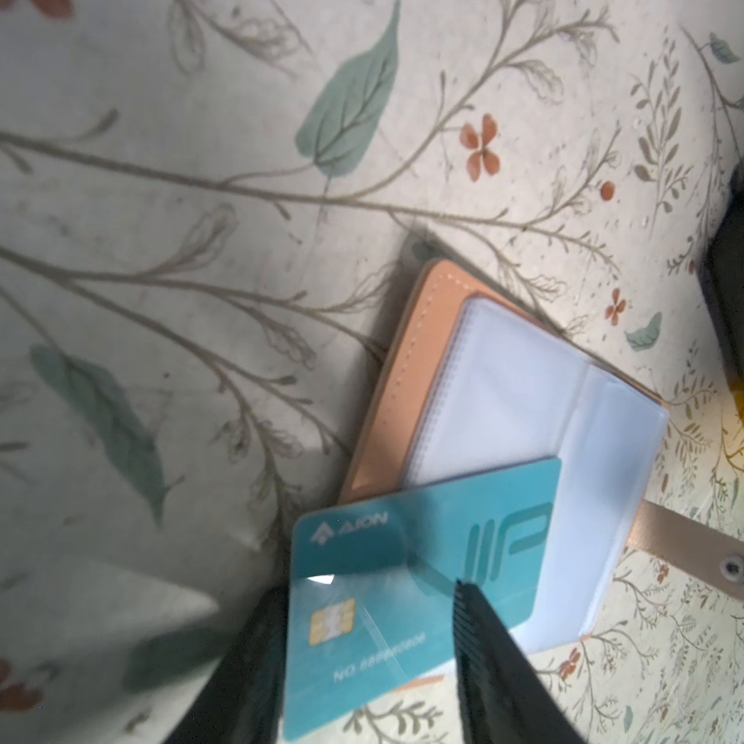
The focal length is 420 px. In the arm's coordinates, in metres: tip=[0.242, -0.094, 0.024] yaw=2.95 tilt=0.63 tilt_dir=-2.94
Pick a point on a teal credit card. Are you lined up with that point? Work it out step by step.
Teal credit card: pixel (422, 539)
Where the gripper would land if lowered vertically: (358, 596)
Offset right in the picture ≈ 0.019 m
Offset up in the picture ≈ 0.008 m
Picture right, in the arm's axes = (cos(yaw), sin(yaw)) = (cos(2.95), sin(2.95)) = (-0.982, 0.190)
Picture up, in the arm's axes = (-sin(yaw), cos(yaw)) = (-0.190, -0.982)
Move = offset right × picture right + offset up × picture up = 0.019 × (-0.982, 0.190) + 0.008 × (-0.190, -0.982) = (-0.020, -0.004) m
New position = tip + move = (0.242, -0.094) + (-0.020, -0.004) = (0.222, -0.098) m
Distance to move = √((-0.020)² + (-0.004)²) = 0.02040 m
Lined up (within 0.02 m)? 0.02040 ≥ 0.02, so no
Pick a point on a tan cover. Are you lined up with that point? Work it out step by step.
Tan cover: pixel (394, 382)
Where the gripper would land if lowered vertically: (358, 596)
Offset right in the picture ≈ 0.011 m
Offset up in the picture ≈ 0.046 m
Picture right, in the arm's axes = (cos(yaw), sin(yaw)) = (cos(2.95), sin(2.95)) = (-0.982, 0.190)
Picture up, in the arm's axes = (-sin(yaw), cos(yaw)) = (-0.190, -0.982)
Move = offset right × picture right + offset up × picture up = 0.011 × (-0.982, 0.190) + 0.046 × (-0.190, -0.982) = (-0.020, -0.043) m
New position = tip + move = (0.242, -0.094) + (-0.020, -0.043) = (0.222, -0.137) m
Distance to move = √((-0.020)² + (-0.043)²) = 0.047 m
Lined up (within 0.02 m)? 0.047 ≥ 0.02, so no
